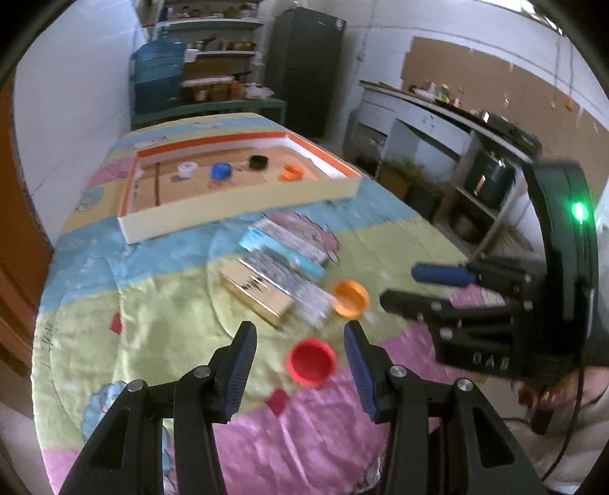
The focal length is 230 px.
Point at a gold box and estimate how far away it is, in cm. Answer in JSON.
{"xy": [252, 289], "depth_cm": 16.1}
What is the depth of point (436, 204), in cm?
115.1
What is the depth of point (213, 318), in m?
0.158
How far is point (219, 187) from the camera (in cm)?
27.7
